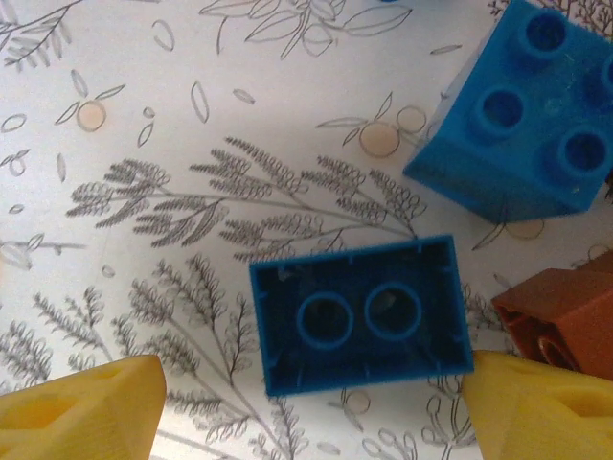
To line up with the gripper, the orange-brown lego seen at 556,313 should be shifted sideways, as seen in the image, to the left.
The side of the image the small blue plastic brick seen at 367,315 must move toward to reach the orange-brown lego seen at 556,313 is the right.
